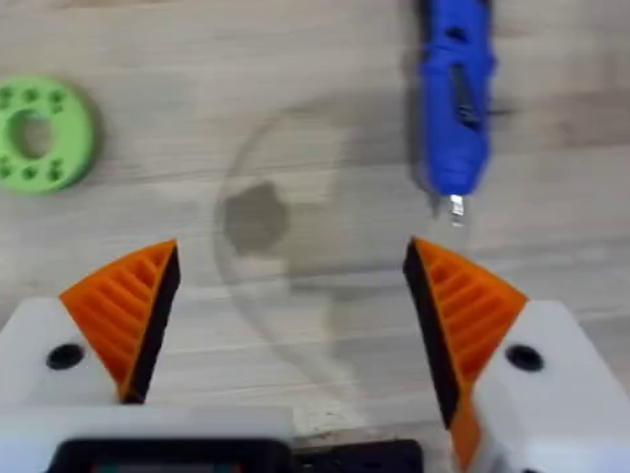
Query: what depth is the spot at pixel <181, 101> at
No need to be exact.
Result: Around 37 cm
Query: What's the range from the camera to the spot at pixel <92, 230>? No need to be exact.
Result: Around 38 cm
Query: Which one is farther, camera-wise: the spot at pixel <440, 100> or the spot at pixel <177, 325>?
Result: The spot at pixel <177, 325>
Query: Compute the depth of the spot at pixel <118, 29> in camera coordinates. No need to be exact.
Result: Around 36 cm
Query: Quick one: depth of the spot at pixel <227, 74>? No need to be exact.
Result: Around 37 cm
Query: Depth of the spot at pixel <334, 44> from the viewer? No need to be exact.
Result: Around 37 cm
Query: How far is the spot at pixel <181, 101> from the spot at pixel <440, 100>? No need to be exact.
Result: Around 20 cm
